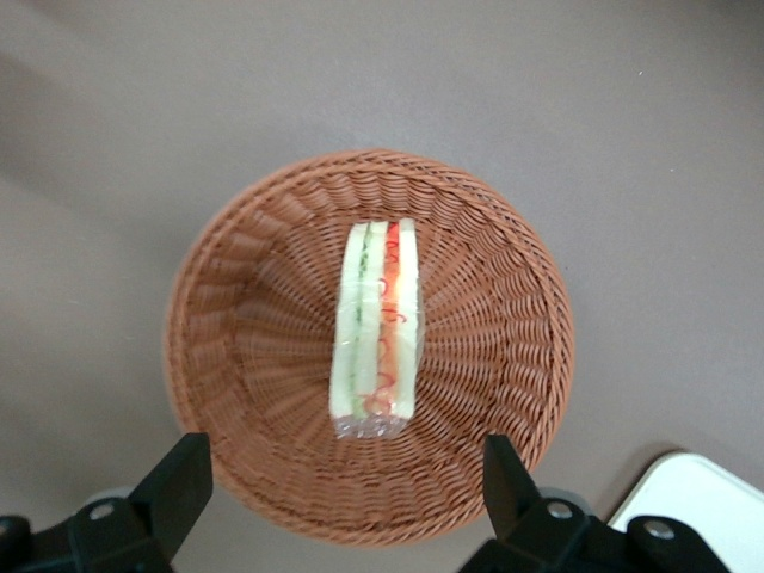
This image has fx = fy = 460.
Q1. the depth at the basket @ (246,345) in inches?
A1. The depth is 14.7 inches.

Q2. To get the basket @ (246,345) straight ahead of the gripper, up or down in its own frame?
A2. The gripper should go down.

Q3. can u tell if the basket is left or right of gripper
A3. Left, as far as I can tell.

